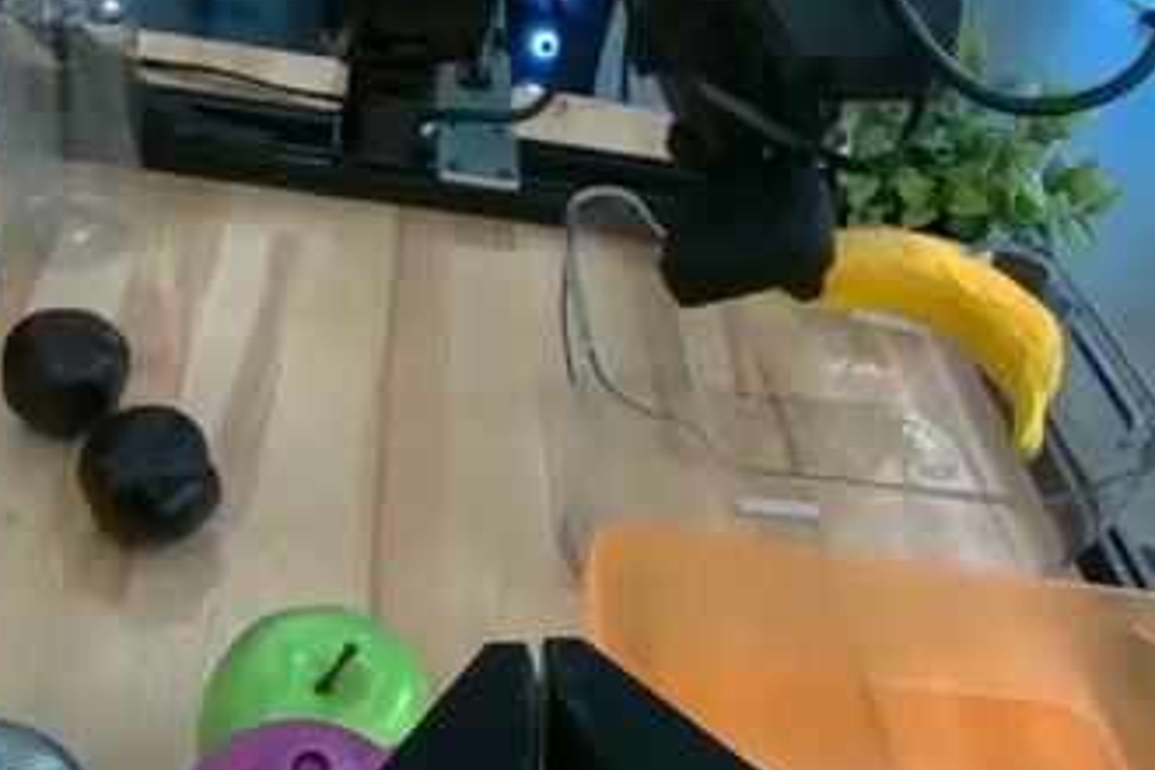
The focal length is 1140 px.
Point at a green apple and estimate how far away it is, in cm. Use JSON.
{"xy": [320, 663], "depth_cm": 36.9}
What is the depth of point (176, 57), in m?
0.769
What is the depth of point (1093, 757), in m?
0.477
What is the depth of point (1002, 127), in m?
0.596
